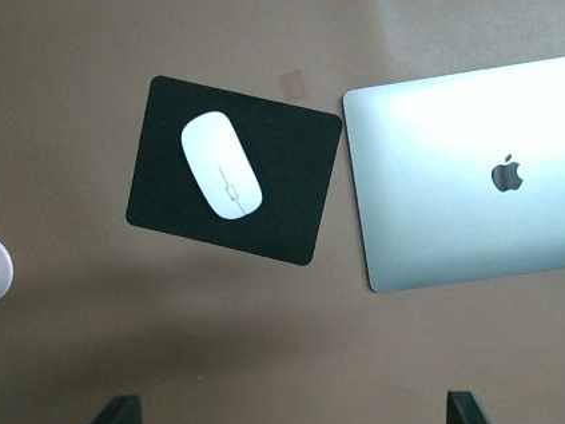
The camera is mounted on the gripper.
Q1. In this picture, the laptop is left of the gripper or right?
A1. Right

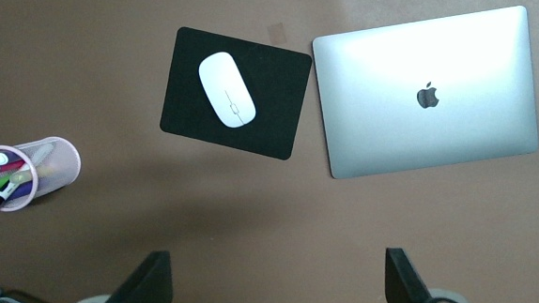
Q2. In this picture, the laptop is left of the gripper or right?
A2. Right

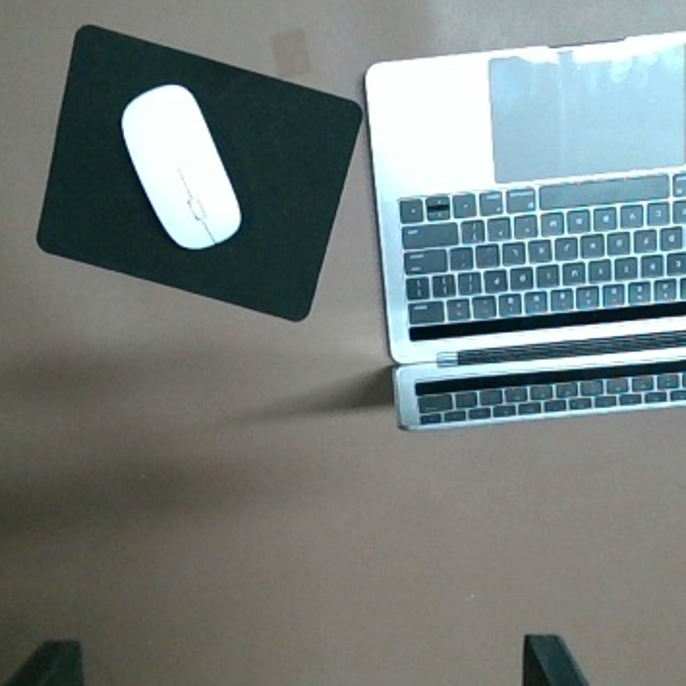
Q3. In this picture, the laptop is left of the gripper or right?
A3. Right

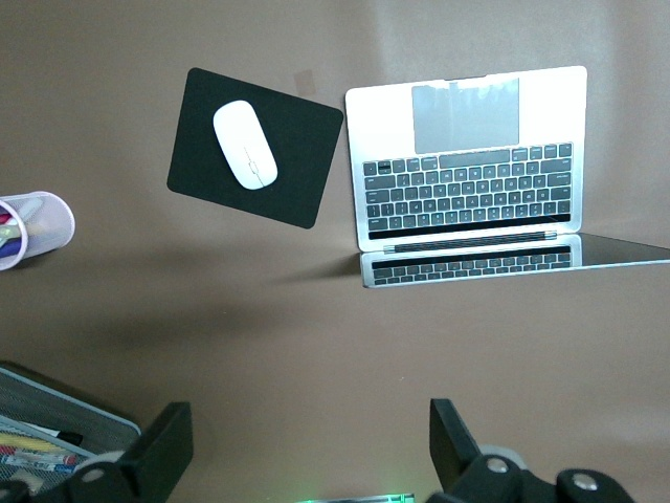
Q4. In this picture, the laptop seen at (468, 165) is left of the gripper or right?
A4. Right

